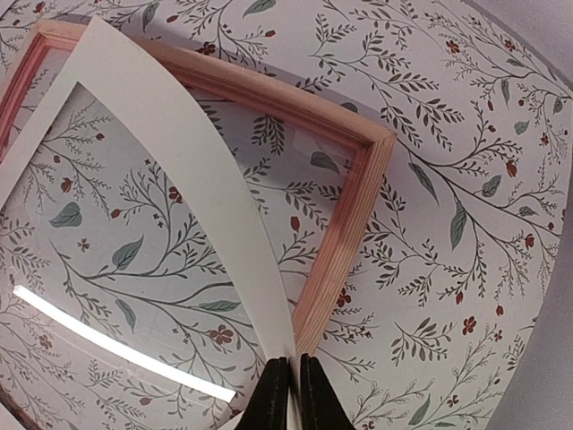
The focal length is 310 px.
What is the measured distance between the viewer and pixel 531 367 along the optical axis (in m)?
0.231

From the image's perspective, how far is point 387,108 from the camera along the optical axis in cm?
22.1

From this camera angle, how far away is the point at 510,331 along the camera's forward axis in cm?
23.1

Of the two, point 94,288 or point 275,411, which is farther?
point 94,288

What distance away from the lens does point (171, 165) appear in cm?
20.4

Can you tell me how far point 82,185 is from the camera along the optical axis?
19.6cm

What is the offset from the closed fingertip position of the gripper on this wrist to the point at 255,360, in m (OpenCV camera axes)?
(-0.025, 0.056, 0.113)

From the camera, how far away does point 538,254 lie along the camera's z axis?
0.236 metres

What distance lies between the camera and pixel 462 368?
224 mm

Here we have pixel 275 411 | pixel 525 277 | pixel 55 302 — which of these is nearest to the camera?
pixel 275 411

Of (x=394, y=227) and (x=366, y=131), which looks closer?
(x=366, y=131)

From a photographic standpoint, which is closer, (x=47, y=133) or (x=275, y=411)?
(x=275, y=411)

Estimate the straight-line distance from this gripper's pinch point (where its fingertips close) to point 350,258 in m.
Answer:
0.110

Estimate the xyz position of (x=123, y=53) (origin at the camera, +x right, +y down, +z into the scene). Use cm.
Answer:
(-12.9, -12.5, 19.3)

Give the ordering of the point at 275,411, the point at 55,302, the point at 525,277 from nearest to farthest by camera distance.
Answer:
the point at 275,411, the point at 55,302, the point at 525,277

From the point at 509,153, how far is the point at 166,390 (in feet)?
1.194

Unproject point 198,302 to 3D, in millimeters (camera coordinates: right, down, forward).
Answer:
(-63, 63, 204)

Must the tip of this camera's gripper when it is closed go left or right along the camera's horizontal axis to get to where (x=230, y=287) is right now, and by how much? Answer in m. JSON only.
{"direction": "left", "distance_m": 0.041}

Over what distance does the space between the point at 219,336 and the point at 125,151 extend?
0.151m

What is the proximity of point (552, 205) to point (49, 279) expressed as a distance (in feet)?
1.575

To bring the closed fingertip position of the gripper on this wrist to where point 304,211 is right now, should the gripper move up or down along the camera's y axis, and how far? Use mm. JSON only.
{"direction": "up", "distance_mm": 53}

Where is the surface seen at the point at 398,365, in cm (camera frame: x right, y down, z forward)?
(9.1, 12.4, 21.8)

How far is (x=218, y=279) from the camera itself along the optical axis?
0.674ft

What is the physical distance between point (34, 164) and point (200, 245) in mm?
164

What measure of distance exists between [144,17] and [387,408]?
1.287 ft

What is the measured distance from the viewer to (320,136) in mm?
213

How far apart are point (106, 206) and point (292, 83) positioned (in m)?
0.165
